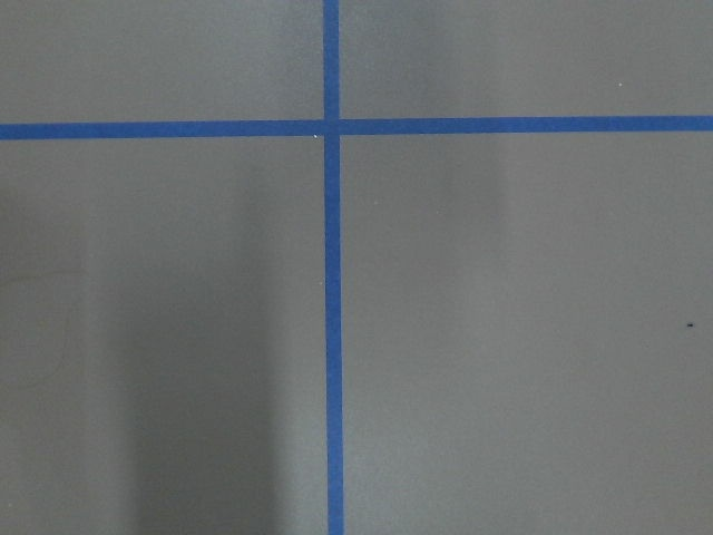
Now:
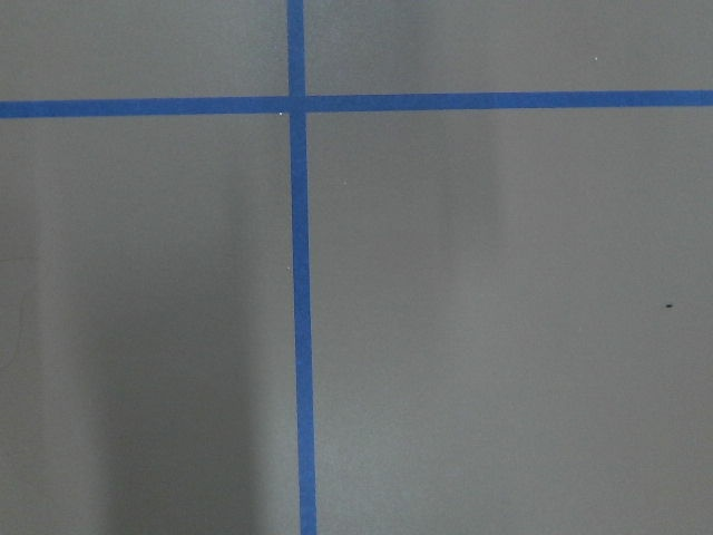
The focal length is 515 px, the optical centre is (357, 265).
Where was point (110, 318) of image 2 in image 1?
[151, 328]
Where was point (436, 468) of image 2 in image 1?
[460, 480]
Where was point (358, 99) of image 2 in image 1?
[389, 123]
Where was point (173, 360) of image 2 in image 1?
[209, 370]
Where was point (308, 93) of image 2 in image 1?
[342, 116]
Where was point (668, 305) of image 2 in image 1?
[690, 325]
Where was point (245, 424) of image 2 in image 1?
[277, 432]
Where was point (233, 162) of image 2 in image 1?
[270, 181]
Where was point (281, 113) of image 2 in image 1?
[316, 135]
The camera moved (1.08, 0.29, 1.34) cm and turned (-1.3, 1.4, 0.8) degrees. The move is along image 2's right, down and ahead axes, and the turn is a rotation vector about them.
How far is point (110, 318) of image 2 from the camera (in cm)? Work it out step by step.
Same point in image 1: (151, 328)
Lens distortion: small
Without the rotation = (151, 328) rotated by (1.3, -1.4, -0.8) degrees = (138, 320)
Parallax in x = 138 - 110 = 28 px
Pixels from centre = 138 - 357 = -219 px
Depth = (focal length * move right - pixels from centre * move ahead) / parallax = (515 * 1.08 - (-219) * 1.34) / 28 = (556.2 - (-293.46)) / 28 = 849.66 / 28 = 30.3 cm
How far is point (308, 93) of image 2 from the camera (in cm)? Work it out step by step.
Same point in image 1: (342, 116)
Lens distortion: small
Without the rotation = (342, 116) rotated by (1.3, -1.4, -0.8) degrees = (327, 103)
Parallax in x = 327 - 308 = 19 px
Pixels from centre = 327 - 357 = -30 px
Depth = (focal length * move right - pixels from centre * move ahead) / parallax = (515 * 1.08 - (-30) * 1.34) / 19 = (556.2 - (-40.2)) / 19 = 596.4 / 19 = 31.4 cm
